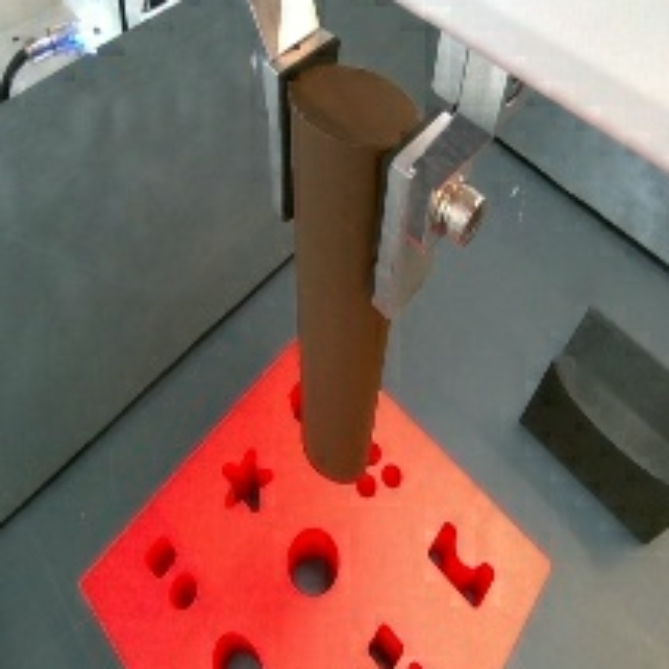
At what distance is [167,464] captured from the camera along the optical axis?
1.343 feet

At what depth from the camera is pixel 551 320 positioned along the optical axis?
0.496 meters

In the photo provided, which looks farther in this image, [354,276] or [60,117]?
[60,117]

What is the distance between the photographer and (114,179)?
40.7 centimetres

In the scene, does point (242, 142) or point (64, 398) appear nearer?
point (64, 398)

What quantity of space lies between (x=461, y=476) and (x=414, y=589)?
7.3 centimetres

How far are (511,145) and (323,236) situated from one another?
0.535 m

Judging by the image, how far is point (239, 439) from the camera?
14.52 inches

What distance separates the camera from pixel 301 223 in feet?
0.482

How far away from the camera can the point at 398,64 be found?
565 mm

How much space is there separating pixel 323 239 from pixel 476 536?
260 mm

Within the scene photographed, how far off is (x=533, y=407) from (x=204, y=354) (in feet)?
0.971

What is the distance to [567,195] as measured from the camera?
578 millimetres

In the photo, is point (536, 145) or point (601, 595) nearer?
point (601, 595)

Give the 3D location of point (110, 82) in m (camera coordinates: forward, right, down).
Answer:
(0.401, -0.188, -0.159)

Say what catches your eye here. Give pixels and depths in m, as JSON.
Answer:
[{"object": "red block", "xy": [195, 604], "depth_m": 0.316}]

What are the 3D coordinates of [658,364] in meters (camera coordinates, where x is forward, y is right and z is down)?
(0.439, 0.285, 0.020)

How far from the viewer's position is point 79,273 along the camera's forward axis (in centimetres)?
39.7
